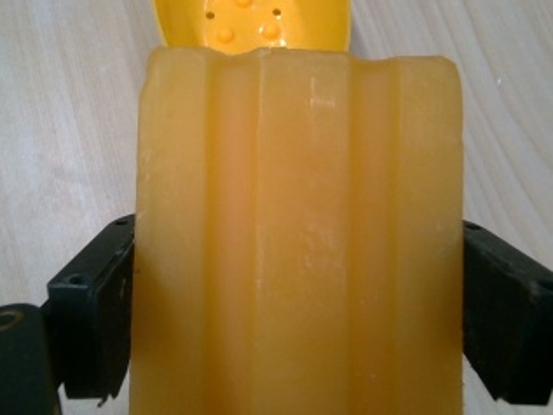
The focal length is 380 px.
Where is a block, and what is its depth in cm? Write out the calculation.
Pixel: (300, 232)
Edges: (135, 230), (463, 234)
Size in pixels = sqrt((463 - 135)^2 + (234 - 230)^2) = 328 px
True size: about 6.5 cm
Distance = focal length * true size / size in pixels = 380 * 6.5 / 328 = 7.5 cm
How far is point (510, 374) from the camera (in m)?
0.066
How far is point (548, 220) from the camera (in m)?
0.195
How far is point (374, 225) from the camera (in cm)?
7.4
